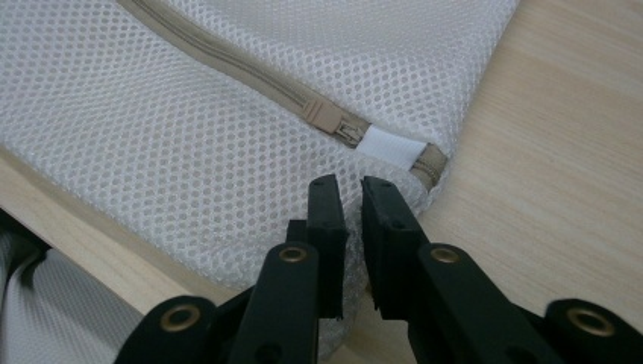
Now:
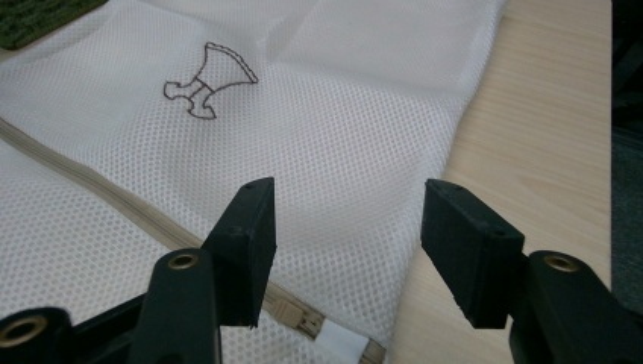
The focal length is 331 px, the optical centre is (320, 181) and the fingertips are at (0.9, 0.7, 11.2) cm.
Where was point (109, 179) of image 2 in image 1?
out of view
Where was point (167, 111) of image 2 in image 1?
out of view
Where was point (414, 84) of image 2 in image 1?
out of view
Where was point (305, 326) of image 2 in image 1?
[343, 132]
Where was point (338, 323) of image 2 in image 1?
[387, 130]
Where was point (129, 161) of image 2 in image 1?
out of view
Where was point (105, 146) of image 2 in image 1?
out of view
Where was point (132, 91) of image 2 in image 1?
out of view
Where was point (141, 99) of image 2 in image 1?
out of view
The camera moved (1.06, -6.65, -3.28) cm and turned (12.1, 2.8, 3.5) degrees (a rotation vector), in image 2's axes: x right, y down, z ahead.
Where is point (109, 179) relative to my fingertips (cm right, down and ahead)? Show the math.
Match in image 1: out of view, so can't triangulate
Depth by eye ≈ 21.3 cm
Right of the camera = (x - centre x) × depth / focal length = (109 - 320) × 21.3 / 331 = -13.6 cm
Down from the camera = (y - centre y) × depth / focal length = (179 - 181) × 21.3 / 331 = -0.1 cm
Offset = (right, down, depth) - fingertips = (-13.6, -0.1, 21.3) - (0.9, 0.7, 11.2) = (-14.5, -0.8, 10.1) cm
Between the fingers? no
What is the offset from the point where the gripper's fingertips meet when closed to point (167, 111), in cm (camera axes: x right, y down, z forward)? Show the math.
Match in image 1: out of view, so can't triangulate
Depth by eye ≈ 24.1 cm
Right of the camera = (x - centre x) × depth / focal length = (167 - 320) × 24.1 / 331 = -11.1 cm
Down from the camera = (y - centre y) × depth / focal length = (111 - 181) × 24.1 / 331 = -5.1 cm
Offset = (right, down, depth) - fingertips = (-11.1, -5.1, 24.1) - (0.9, 0.7, 11.2) = (-12.0, -5.8, 12.9) cm
Between the fingers? no
